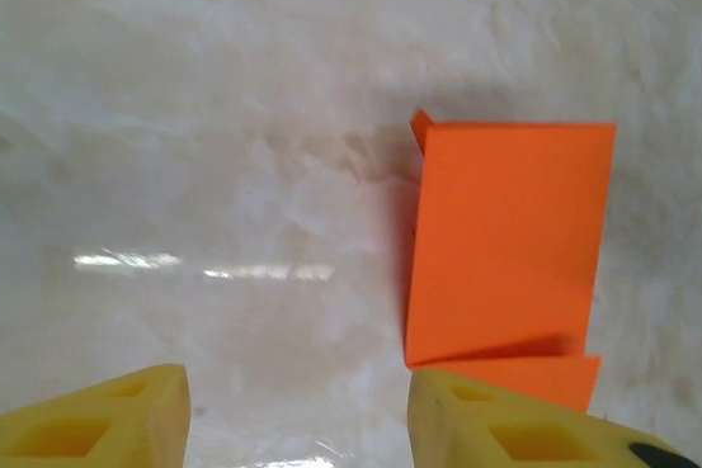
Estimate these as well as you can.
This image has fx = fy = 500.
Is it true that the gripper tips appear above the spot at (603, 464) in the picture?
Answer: Yes
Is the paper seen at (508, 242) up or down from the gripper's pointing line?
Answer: Down
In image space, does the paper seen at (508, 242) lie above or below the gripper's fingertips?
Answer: Above
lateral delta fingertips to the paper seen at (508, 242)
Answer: Right: 3.4 in
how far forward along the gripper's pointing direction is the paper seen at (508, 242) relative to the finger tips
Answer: 4.4 in
